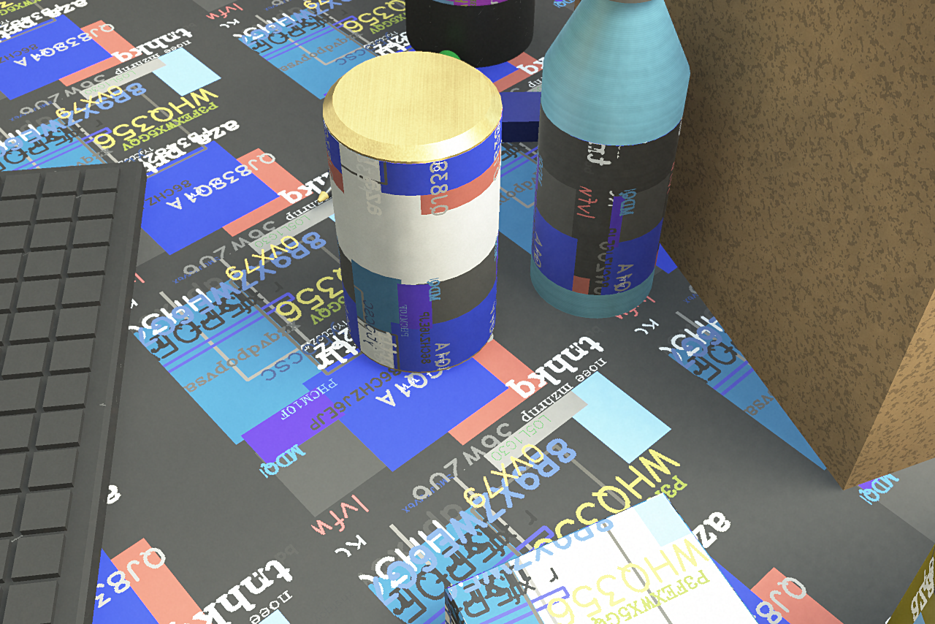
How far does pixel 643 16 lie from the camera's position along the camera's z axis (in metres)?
0.390

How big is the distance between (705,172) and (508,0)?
0.194m

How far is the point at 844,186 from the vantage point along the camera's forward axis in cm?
37.0

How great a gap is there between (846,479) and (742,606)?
0.297 feet

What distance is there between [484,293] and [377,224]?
0.212 ft

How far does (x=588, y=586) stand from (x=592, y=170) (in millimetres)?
161

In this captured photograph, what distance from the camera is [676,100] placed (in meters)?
0.410

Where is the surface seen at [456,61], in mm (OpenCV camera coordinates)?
(-4, -95, 409)

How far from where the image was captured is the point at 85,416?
42.8 cm

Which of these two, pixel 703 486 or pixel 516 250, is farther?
pixel 516 250

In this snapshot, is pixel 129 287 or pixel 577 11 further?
pixel 129 287

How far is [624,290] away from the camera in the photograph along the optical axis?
1.557ft

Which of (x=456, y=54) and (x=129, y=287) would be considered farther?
(x=456, y=54)

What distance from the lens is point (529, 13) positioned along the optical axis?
0.617 meters

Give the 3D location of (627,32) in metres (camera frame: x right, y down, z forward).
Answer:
(0.058, -0.102, 0.391)

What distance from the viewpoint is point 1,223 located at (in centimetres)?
50.3

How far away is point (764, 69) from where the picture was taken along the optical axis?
0.397 m
